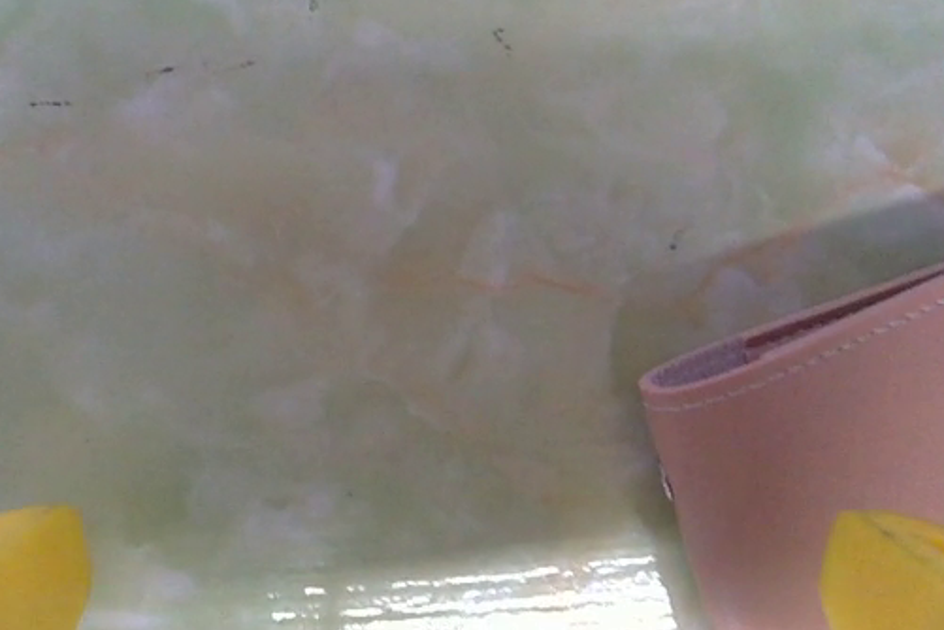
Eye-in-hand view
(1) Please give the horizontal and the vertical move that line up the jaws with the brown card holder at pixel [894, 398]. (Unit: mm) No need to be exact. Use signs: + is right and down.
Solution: (+65, -3)
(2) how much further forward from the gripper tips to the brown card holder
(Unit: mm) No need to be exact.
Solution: 18
